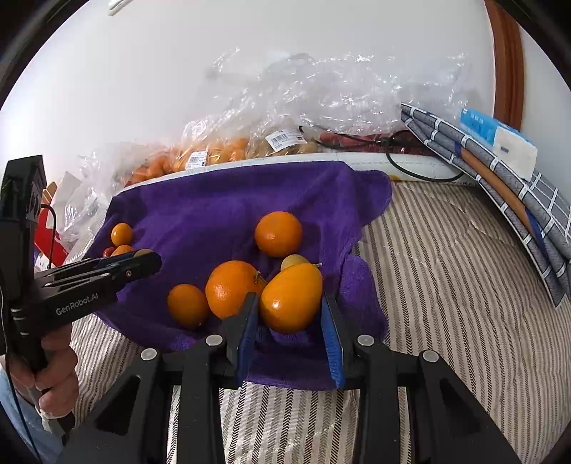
From this vantage point, how far off is pixel (305, 403)?

About 10.9 centimeters.

For this image, determine the depth of pixel (411, 294).

About 14.6 centimeters.

I need to know which of pixel (468, 194) and pixel (277, 255) is farther from the camera.

Pixel (468, 194).

Give me the depth of pixel (181, 317).

About 13.9 centimeters.

Say the depth of pixel (152, 165).

About 37.3 centimeters.

